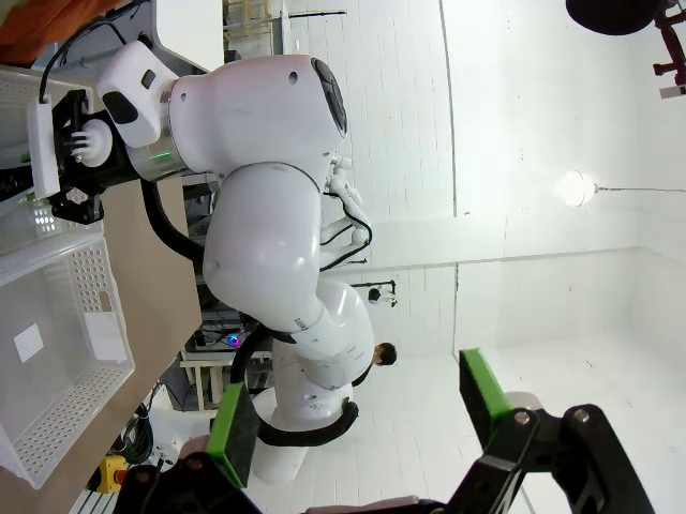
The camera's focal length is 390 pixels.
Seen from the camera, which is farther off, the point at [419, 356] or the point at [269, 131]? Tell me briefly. the point at [419, 356]
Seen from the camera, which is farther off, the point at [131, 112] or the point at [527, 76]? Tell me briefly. the point at [527, 76]
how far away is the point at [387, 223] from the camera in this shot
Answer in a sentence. I'd estimate 392cm.
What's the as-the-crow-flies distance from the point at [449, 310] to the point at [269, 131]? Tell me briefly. About 408cm.
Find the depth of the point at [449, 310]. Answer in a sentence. The camera is 409cm from the point at [449, 310].
